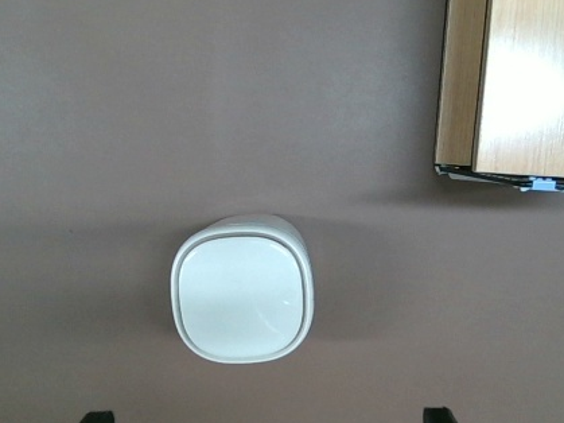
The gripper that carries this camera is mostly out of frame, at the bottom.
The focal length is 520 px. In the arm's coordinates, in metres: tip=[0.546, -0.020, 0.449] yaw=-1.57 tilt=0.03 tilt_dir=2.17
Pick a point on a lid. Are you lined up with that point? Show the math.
Lid: at (240, 298)
Where the gripper would land: (311, 214)
Gap right in the image ≈ -0.064 m
Gap up in the image ≈ -0.061 m
Image right, in the arm's axes = (cos(yaw), sin(yaw)) = (cos(-1.57), sin(-1.57)) = (0.001, -1.000)
Image up, in the arm's axes = (-sin(yaw), cos(yaw)) = (1.000, 0.001)
Move = gap right × image right + gap up × image up = -0.064 × (0.001, -1.000) + (-0.061) × (1.000, 0.001) = (-0.061, 0.064) m
New position = tip + move = (0.546, -0.020) + (-0.061, 0.064) = (0.485, 0.044) m
Distance to move = √((-0.061)² + 0.064²) = 0.088 m
Lined up (within 0.02 m)? 0.088 ≥ 0.02, so no
